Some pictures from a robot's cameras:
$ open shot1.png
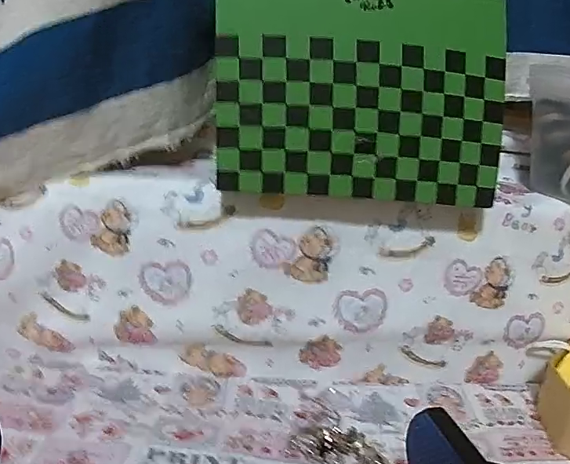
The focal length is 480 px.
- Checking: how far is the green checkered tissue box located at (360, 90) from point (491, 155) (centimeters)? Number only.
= 9.0
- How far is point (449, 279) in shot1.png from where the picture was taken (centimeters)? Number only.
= 31.6
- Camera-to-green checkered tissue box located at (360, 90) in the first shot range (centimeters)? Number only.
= 26.4
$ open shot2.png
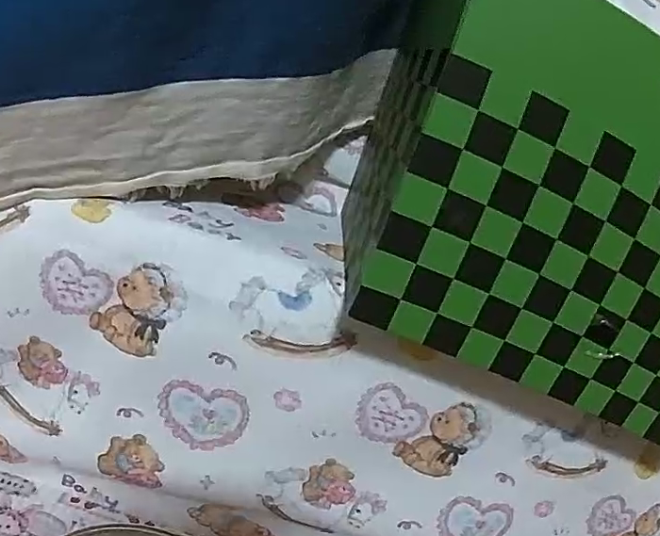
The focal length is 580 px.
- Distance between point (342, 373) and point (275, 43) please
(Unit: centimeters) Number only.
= 12.7
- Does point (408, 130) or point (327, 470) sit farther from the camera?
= point (327, 470)
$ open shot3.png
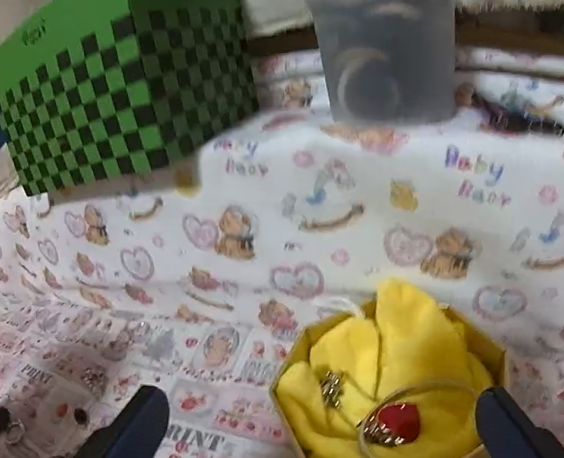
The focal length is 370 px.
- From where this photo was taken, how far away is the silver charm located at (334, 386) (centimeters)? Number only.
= 18.6
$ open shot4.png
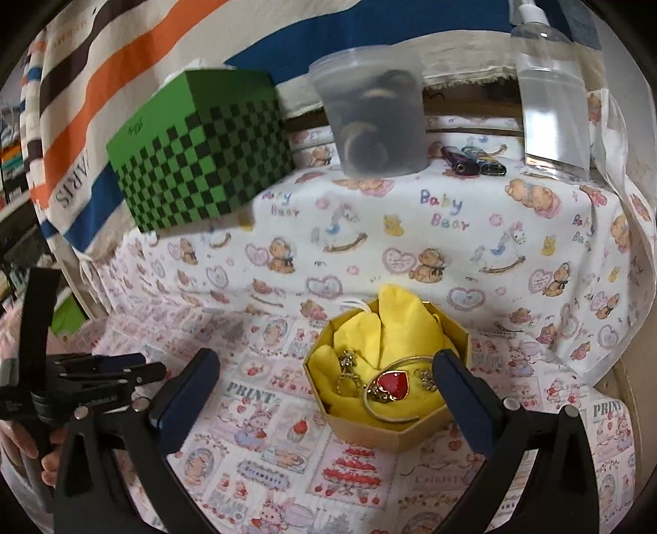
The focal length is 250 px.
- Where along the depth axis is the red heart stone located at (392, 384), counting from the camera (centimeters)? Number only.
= 17.0
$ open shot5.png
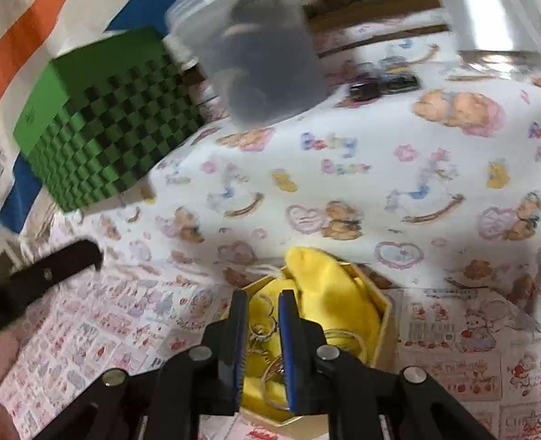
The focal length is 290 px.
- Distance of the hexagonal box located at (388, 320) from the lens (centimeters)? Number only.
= 14.4
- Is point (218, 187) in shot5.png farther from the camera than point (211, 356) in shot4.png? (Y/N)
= Y.
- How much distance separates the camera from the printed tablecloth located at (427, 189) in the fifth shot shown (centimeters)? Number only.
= 13.9
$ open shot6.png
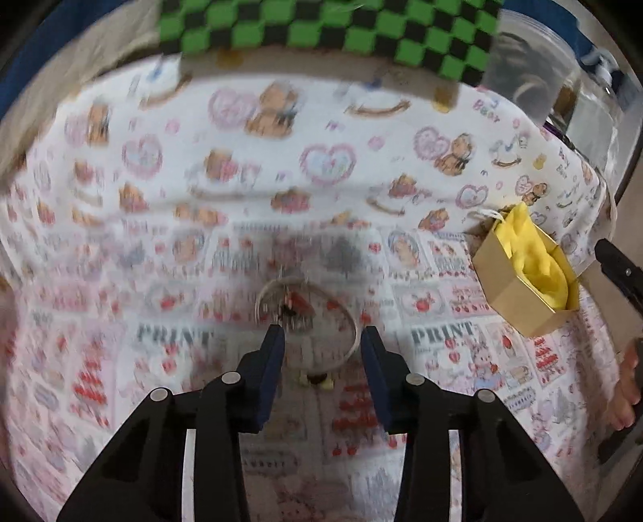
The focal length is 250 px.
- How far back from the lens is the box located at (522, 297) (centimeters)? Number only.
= 14.4
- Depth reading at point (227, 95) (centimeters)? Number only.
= 10.9
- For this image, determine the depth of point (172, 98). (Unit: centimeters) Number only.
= 10.2
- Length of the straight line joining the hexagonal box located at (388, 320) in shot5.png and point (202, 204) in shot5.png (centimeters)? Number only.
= 15.8
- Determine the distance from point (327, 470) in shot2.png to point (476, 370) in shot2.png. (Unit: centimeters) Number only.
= 7.4
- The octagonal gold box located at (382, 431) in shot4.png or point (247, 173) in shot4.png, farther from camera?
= point (247, 173) in shot4.png
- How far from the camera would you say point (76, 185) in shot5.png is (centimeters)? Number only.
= 23.6
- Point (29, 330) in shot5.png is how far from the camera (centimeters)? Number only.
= 39.9
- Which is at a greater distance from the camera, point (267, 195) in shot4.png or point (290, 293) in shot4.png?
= point (290, 293) in shot4.png
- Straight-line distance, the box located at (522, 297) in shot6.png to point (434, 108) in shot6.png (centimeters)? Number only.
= 15.4
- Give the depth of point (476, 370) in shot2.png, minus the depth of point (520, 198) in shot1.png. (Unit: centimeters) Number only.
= -10.1
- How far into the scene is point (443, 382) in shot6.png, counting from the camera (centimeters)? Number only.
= 12.8
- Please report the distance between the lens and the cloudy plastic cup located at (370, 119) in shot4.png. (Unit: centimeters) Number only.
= 15.7
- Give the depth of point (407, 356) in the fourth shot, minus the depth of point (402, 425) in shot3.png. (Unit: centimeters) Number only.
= 3.1
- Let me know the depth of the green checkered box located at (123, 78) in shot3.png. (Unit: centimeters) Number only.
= 17.5
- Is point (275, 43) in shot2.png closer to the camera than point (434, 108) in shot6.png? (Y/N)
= N.
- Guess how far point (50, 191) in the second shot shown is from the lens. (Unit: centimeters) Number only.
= 20.0
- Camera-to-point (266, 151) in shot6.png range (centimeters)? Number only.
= 14.2
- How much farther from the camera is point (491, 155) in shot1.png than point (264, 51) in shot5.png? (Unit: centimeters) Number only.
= 12.0
